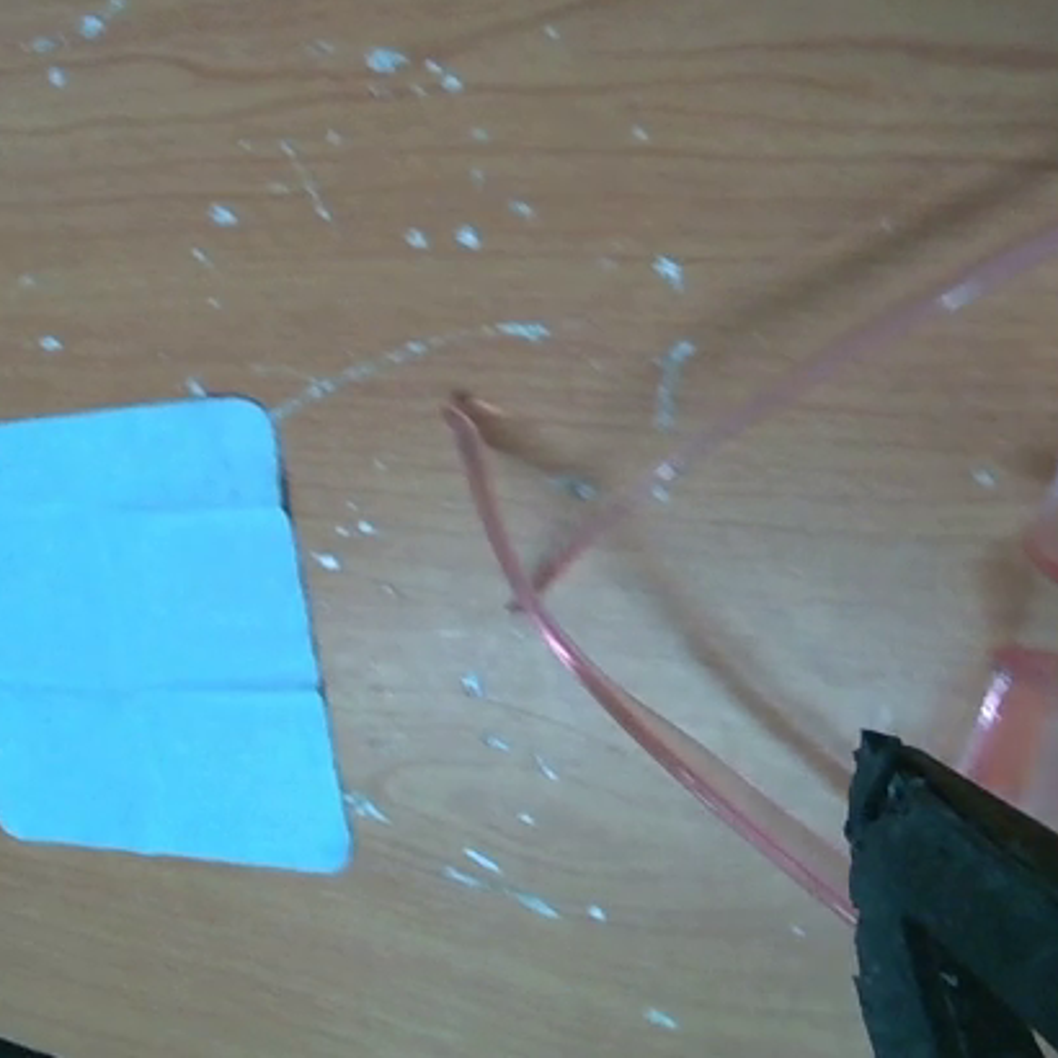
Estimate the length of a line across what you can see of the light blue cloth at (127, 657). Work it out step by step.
Physical size ≈ 13.8 cm
Endpoints: (83, 417), (164, 854)
Size in the image = sqrt((164 - 83)^2 + (854 - 417)^2) = 444 px
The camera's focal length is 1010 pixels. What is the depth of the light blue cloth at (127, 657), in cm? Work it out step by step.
Depth = focal length * physical size / size in the image = 1010 * 13.8 / 444 = 31.4 cm
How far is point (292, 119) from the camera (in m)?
0.24
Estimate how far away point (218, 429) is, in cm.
26.6
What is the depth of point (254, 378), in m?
0.26
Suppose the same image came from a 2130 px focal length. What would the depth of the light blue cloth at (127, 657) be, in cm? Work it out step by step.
Depth = focal length * physical size / size in the image = 2130 * 13.8 / 444 = 66.2 cm
